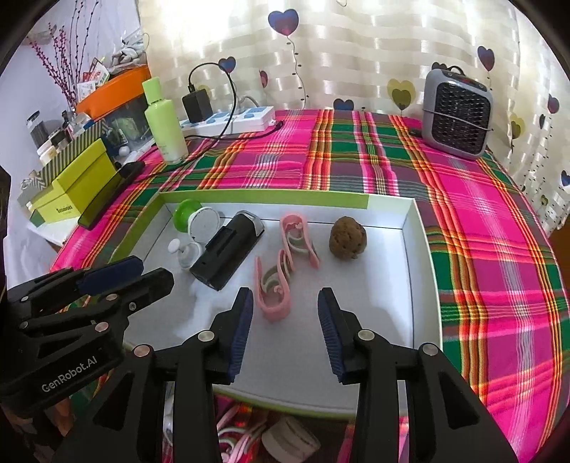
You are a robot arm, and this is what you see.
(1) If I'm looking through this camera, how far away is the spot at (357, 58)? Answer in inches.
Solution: Approx. 12.3 inches
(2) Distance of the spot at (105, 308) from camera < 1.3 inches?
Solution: No
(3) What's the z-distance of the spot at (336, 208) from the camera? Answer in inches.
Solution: Approx. 6.6 inches
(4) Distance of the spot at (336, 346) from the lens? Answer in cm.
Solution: Approx. 7.8 centimetres
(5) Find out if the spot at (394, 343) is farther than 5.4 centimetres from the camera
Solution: Yes
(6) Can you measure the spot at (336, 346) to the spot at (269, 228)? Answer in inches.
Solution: Approx. 5.0 inches
